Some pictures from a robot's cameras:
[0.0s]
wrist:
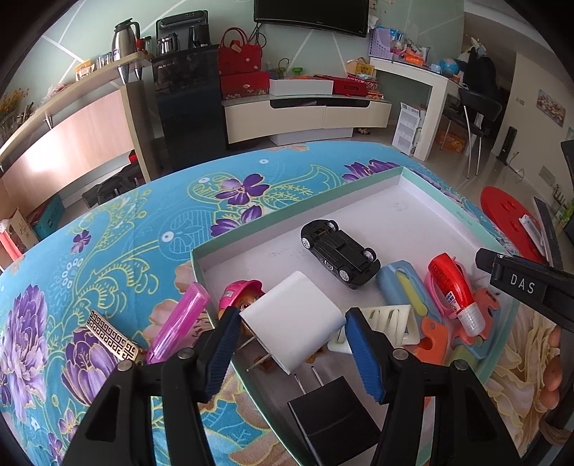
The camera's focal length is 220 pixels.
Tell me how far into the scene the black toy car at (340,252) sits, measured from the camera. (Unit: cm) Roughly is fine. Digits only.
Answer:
17
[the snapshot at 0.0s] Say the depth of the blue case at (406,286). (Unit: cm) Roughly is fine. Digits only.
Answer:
16
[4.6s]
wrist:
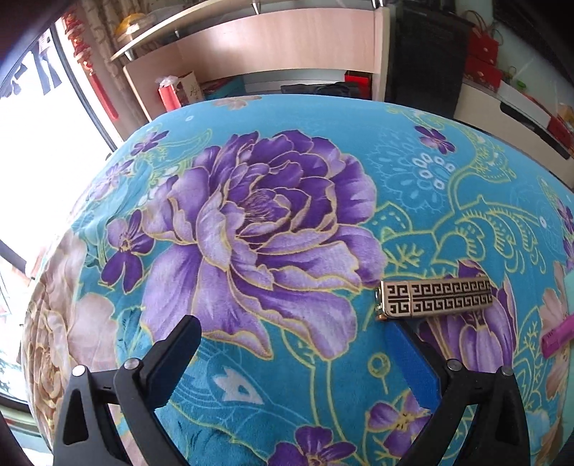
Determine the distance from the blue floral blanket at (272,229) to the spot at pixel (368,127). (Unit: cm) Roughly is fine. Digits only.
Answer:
15
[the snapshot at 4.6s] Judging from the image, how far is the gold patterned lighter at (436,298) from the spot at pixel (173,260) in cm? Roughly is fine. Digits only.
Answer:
17
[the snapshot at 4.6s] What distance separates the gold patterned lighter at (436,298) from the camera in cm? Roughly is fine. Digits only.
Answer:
10
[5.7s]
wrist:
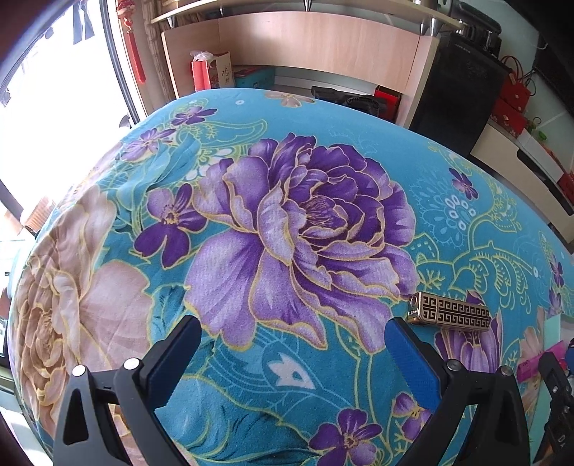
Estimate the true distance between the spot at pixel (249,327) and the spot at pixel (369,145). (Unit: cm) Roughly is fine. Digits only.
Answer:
22
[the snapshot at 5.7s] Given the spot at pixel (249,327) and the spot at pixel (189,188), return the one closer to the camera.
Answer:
spot at pixel (249,327)
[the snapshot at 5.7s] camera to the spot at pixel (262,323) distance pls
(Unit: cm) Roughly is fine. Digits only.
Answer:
13
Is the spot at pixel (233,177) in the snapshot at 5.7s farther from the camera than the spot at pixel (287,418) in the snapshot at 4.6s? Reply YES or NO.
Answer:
YES
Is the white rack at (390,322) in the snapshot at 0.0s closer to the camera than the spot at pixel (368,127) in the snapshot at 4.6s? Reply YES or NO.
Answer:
YES
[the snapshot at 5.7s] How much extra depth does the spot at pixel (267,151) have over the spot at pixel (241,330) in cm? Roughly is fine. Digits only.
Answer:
8
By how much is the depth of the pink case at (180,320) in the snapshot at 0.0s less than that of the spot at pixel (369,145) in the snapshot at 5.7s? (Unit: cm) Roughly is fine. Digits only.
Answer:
8
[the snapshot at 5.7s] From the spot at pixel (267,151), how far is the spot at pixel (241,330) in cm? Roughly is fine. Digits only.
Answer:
17
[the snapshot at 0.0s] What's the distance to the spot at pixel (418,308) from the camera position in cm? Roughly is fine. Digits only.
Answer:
15
